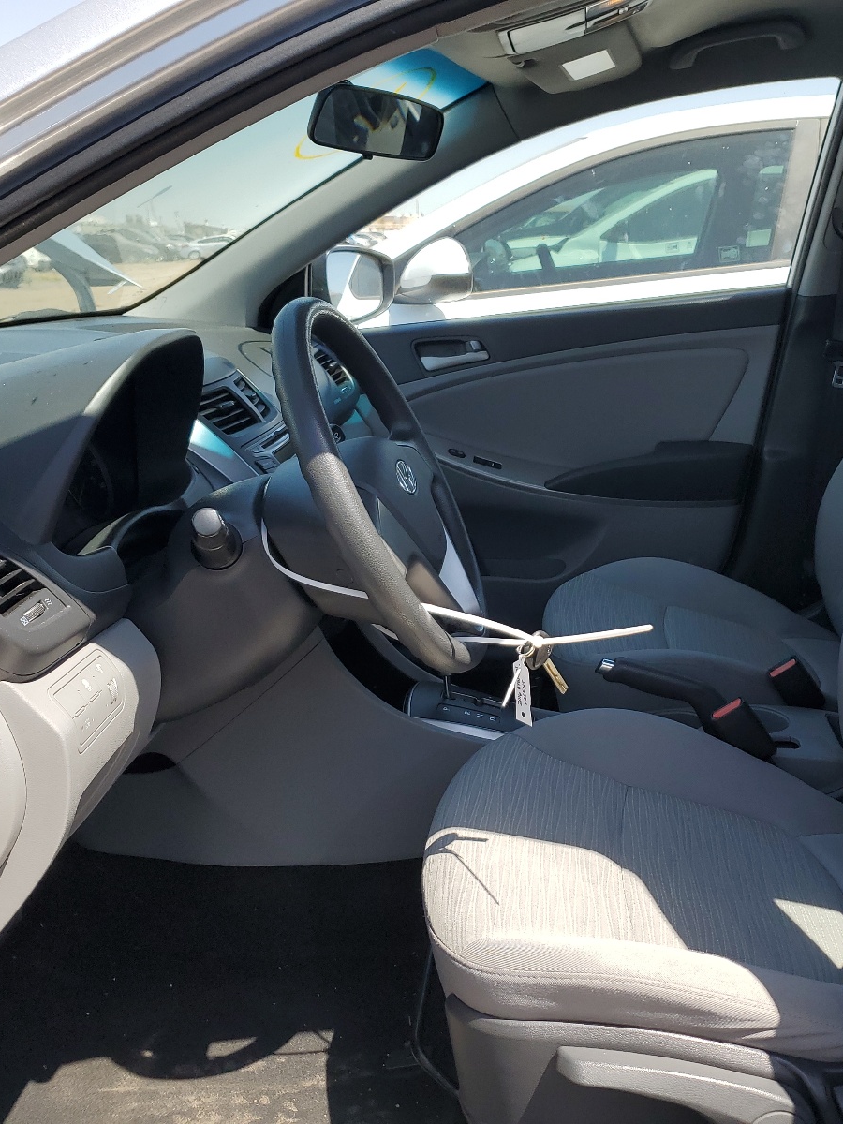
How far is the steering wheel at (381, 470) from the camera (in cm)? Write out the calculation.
Opposite edges: (285, 306), (457, 673)
Physical span ≈ 37.4 cm
Span in the image = √((457 - 285)² + (673 - 306)²) = 405 px
Focal length ≈ 1130 px
Depth = focal length × physical span / span in the image = 1130 × 37.4 / 405 = 104.4 cm
